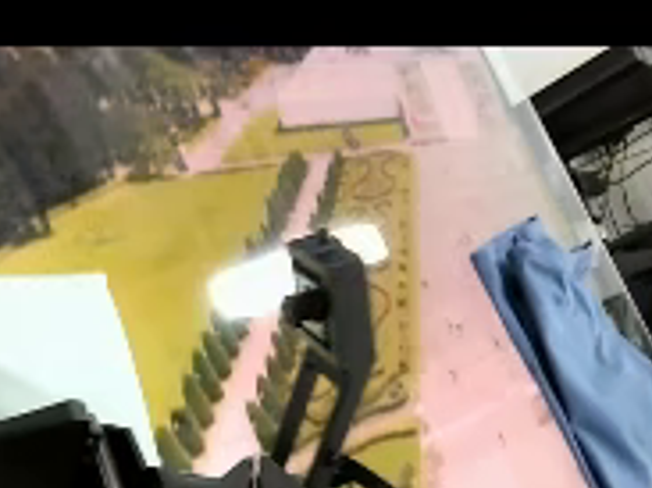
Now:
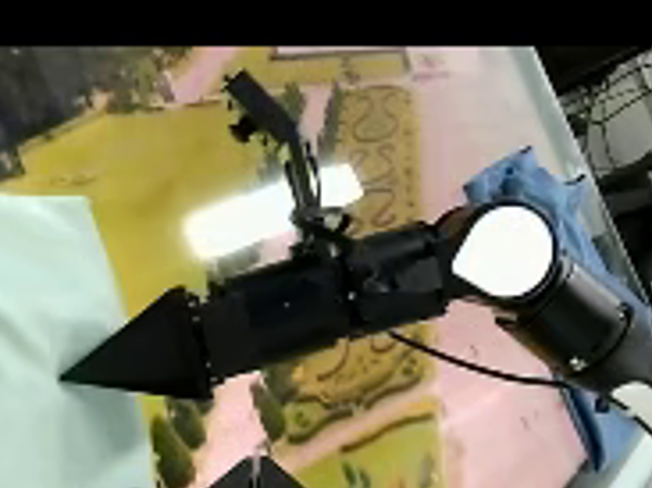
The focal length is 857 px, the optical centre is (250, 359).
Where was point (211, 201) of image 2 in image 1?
[224, 261]
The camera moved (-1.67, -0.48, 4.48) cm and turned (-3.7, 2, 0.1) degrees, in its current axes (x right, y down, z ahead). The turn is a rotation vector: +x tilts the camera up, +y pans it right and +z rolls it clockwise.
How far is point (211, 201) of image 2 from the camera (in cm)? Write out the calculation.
Same point in image 1: (224, 261)
Lens distortion: small
Corrected for the turn = (224, 261) rotated by (3.7, -2, -0.1) degrees = (193, 204)
Disparity in x = 193 − 211 = -18 px
Pixels from centre = 193 − 250 = -57 px
Depth = (focal length × move right − pixels from centre × move ahead) / disparity = (857 × (-1.67) − (-57) × 4.48) / (-18) = (-1431.19 − (-255.36)) / (-18) = -1175.83 / (-18) = 65.3 cm
